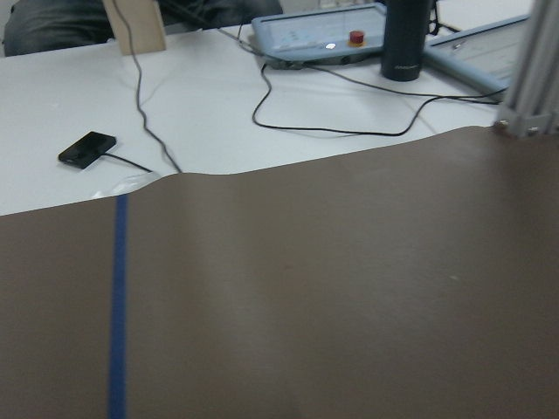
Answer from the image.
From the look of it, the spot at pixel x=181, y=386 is 23.5 centimeters from the camera.
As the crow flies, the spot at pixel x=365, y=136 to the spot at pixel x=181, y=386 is 45.4 centimeters.
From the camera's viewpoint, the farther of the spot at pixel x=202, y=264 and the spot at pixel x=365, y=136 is the spot at pixel x=365, y=136.
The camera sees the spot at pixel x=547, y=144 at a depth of 37.7 centimeters.
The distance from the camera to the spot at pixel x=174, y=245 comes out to 31.4 centimeters.
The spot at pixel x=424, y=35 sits 65.4 centimeters from the camera.
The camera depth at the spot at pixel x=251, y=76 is 74.4 centimeters.
